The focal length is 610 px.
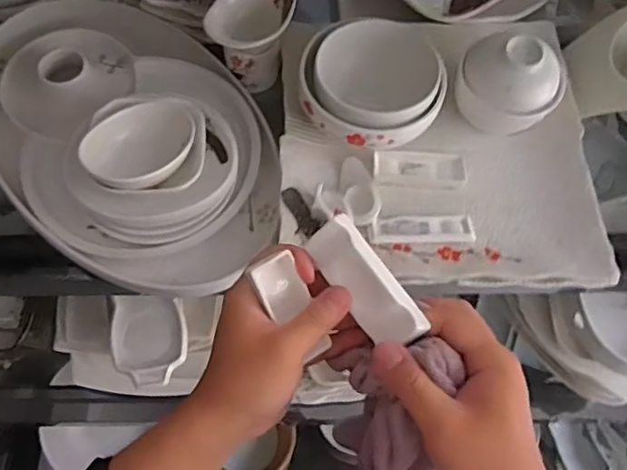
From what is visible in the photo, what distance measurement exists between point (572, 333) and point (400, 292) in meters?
0.52

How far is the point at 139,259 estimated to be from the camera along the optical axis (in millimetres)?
639

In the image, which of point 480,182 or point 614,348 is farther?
point 614,348

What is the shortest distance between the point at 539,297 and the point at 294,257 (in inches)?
22.23

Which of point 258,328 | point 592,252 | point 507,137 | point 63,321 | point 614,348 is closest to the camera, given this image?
point 258,328

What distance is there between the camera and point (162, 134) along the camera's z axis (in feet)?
1.98

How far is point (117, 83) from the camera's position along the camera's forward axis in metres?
0.73

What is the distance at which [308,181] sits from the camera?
641 mm

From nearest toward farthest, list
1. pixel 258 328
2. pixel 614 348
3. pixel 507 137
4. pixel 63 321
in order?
pixel 258 328, pixel 507 137, pixel 614 348, pixel 63 321

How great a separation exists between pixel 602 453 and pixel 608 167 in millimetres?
649

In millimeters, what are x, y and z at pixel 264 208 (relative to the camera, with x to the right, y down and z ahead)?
(-54, -30, 671)

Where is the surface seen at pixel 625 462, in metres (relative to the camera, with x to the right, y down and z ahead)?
(0.662, 0.484, 1.332)

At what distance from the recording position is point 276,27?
2.236ft

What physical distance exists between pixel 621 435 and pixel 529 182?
0.94 m

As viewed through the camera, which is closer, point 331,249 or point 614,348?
point 331,249

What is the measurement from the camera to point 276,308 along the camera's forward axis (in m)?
0.42

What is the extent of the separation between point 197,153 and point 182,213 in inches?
2.61

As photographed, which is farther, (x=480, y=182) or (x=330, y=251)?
(x=480, y=182)

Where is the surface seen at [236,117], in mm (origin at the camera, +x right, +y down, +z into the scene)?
(-89, -135, 693)

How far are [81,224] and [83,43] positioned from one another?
0.24 m

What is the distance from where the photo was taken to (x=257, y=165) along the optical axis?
26.32 inches

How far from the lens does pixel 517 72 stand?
62.2 cm

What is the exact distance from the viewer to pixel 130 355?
0.83 meters
